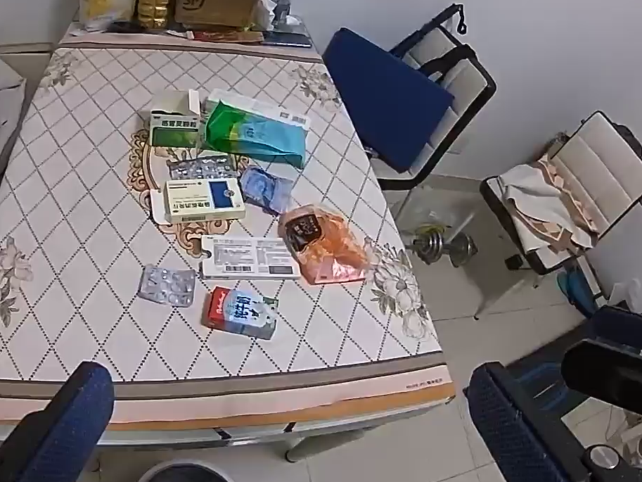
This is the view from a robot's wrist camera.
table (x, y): (x=74, y=198)
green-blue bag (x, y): (x=254, y=129)
